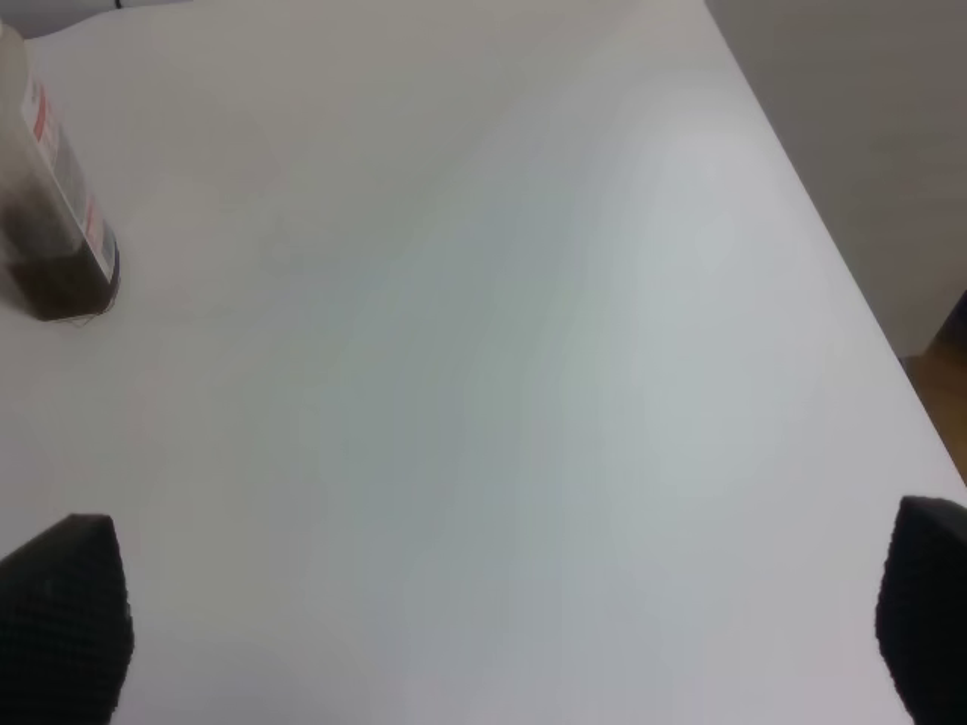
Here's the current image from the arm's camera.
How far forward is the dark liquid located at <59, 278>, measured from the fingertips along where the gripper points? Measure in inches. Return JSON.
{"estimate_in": 12.4}
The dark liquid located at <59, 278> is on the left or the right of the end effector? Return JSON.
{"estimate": "left"}
